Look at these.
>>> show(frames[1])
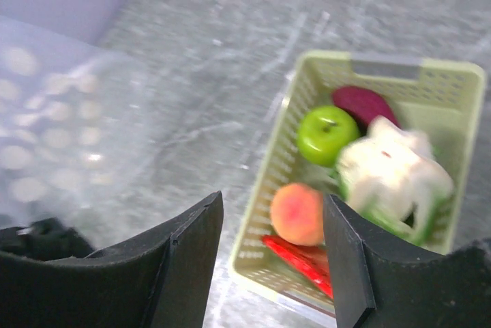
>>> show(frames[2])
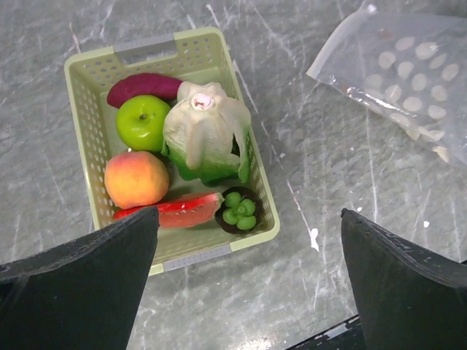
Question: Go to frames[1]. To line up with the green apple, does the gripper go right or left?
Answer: Right.

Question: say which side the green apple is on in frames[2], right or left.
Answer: Left.

